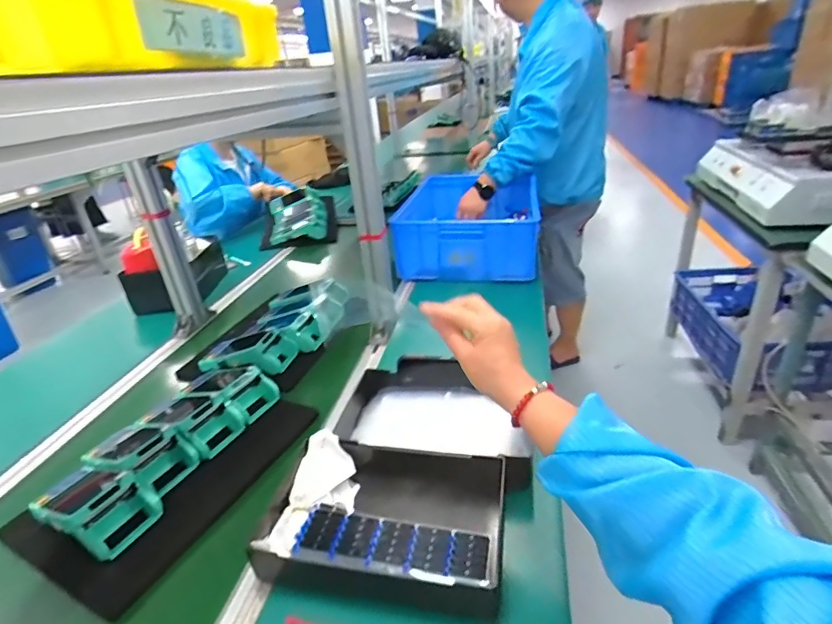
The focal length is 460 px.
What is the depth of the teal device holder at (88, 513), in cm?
56.9
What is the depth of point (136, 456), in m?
0.612
